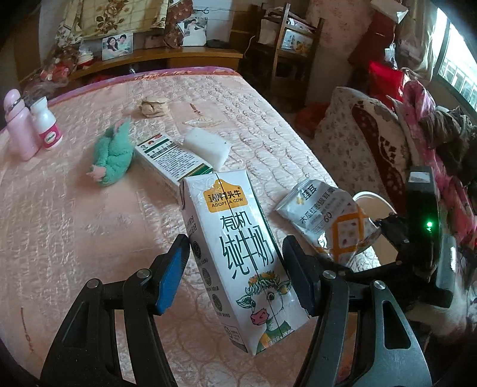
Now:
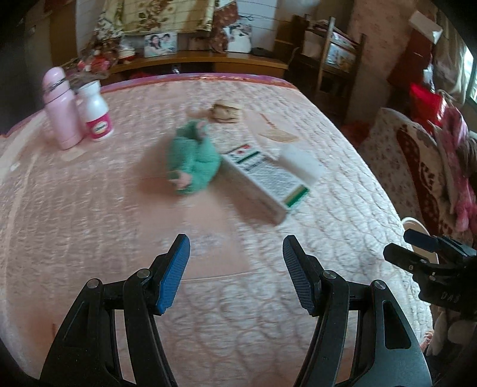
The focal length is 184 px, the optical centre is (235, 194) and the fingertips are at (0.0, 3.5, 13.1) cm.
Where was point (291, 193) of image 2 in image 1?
[188, 172]
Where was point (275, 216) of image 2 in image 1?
[175, 196]
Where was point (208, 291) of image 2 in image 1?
[117, 265]
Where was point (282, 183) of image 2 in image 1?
[182, 164]
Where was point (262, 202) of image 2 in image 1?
[166, 184]
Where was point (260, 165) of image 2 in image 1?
[166, 151]
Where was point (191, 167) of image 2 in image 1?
[106, 161]
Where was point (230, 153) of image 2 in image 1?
[142, 144]
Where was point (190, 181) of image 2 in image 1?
[105, 173]
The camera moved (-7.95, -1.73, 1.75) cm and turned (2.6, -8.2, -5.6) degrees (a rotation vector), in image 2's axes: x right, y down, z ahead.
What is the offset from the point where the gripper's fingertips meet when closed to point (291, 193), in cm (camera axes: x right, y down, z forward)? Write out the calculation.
Same point in image 1: (188, 172)
Lens distortion: small
With the camera's turn undone = (188, 172) rotated by (-2.6, 8.2, 5.6) degrees = (217, 178)
Shift in x = 217 - 291 = -74 px
Pixels from centre = 217 - 235 = -18 px
Depth = (focal length × move right - pixels from centre × move ahead) / shift = (184 × (-7.95) - (-18) × 1.75) / (-74) = (-1462.8 - (-31.5)) / (-74) = -1431.3 / (-74) = 19.3 cm
Right of the camera ≈ 6.0 cm
Down from the camera ≈ -0.2 cm
From the fingertips = (right, down, depth) - fingertips = (6.0, -0.2, 19.3) - (0.0, 3.5, 13.1) = (6.0, -3.7, 6.2) cm
Is that point where the fingertips would close? no
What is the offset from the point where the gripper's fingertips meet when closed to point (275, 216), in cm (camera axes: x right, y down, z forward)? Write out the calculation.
Same point in image 1: (175, 196)
Lens distortion: small
With the camera's turn undone = (175, 196) rotated by (-2.6, 8.2, 5.6) degrees = (203, 200)
Shift in x = 203 - 275 = -72 px
Pixels from centre = 203 - 235 = -32 px
Depth = (focal length × move right - pixels from centre × move ahead) / shift = (184 × (-7.95) - (-32) × 1.75) / (-72) = (-1462.8 - (-56)) / (-72) = -1406.8 / (-72) = 19.5 cm
Right of the camera = (x - centre x) × depth / focal length = (275 - 235) × 19.5 / 184 = 4.2 cm
Down from the camera = (y - centre y) × depth / focal length = (216 - 194) × 19.5 / 184 = 2.3 cm
From the fingertips = (right, down, depth) - fingertips = (4.2, 2.3, 19.5) - (0.0, 3.5, 13.1) = (4.2, -1.2, 6.4) cm
Is that point where the fingertips would close? no
